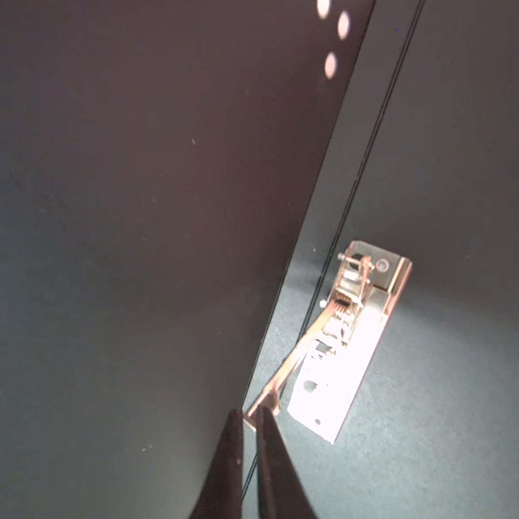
quick check: the metal clip at pixel (349, 342) left or right of the tool tip

Right.

Along the direction of approach, how far does the metal clip at pixel (349, 342) lie ahead of the tips?

5.1 cm.

